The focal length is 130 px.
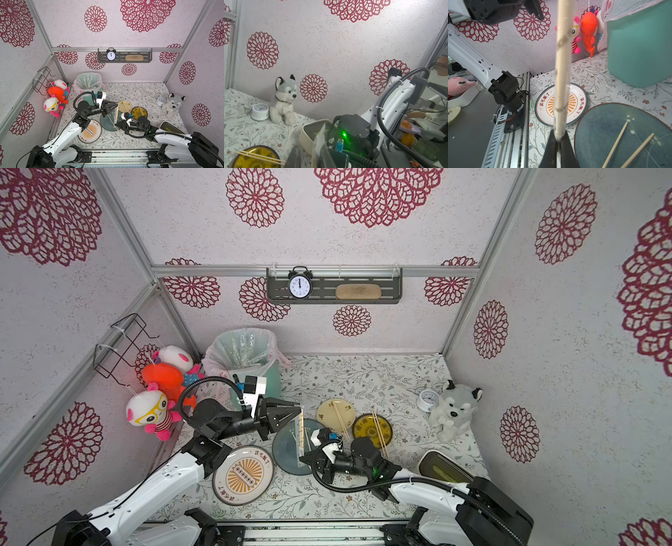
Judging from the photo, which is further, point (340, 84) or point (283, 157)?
point (340, 84)

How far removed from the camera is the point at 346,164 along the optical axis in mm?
163

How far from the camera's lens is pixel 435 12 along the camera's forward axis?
2.180 feet

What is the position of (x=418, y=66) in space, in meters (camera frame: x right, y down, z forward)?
(0.407, -0.086, 0.730)

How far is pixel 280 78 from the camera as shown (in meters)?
0.538

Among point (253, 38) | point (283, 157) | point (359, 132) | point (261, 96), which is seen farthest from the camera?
point (261, 96)

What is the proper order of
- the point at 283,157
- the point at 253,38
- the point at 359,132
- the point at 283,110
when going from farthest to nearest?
the point at 253,38 → the point at 283,110 → the point at 283,157 → the point at 359,132

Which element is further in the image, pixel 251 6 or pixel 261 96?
pixel 261 96

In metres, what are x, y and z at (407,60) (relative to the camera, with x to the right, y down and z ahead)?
(0.351, -0.114, 0.719)

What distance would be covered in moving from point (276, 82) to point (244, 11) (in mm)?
450

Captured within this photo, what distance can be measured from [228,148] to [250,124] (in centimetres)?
13.7

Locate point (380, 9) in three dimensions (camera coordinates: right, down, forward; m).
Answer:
(0.209, -0.336, 0.647)

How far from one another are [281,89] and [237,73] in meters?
0.416

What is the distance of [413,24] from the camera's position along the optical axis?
67.4 cm

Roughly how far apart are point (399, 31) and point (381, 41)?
0.297ft

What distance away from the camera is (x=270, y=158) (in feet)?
1.407

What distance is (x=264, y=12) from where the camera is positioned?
621 mm

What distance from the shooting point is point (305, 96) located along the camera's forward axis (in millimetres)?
759

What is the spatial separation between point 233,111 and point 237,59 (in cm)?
31.3

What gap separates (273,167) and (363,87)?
1.818 feet

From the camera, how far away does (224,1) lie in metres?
0.512

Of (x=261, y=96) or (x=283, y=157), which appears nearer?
(x=283, y=157)

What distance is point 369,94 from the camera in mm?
762
